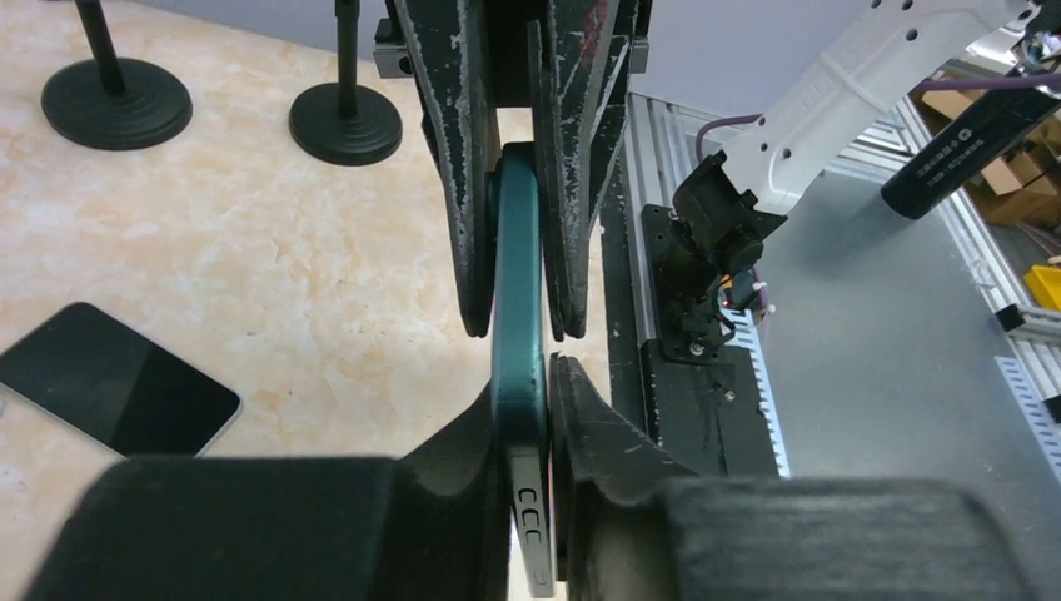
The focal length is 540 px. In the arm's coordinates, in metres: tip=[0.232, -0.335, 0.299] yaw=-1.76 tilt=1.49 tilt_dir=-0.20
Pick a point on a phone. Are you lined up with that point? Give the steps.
Phone: at (86, 368)
Spot straight below the gripper: (539, 370)
Offset right in the picture ≈ -0.262 m
Offset up in the picture ≈ 0.104 m
Picture right, in the arm's axes = (cos(yaw), sin(yaw)) = (cos(-1.76), sin(-1.76)) = (-0.188, -0.982)
Picture up, in the arm's axes = (-sin(yaw), cos(yaw)) = (0.982, -0.188)
Move = offset right × picture right + offset up × picture up = -0.262 × (-0.188, -0.982) + 0.104 × (0.982, -0.188) = (0.151, 0.238) m
New position = tip + move = (0.232, -0.335) + (0.151, 0.238) = (0.383, -0.097) m
Length of the move = √(0.151² + 0.238²) = 0.282 m
Lined up (within 0.02 m)? 0.282 ≥ 0.02, so no
